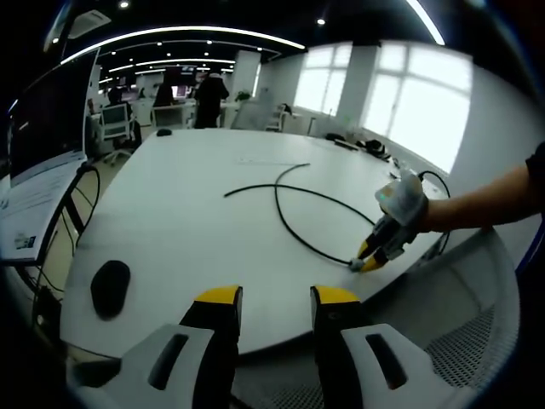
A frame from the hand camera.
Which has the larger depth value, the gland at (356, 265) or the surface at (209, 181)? The surface at (209, 181), it's more distant.
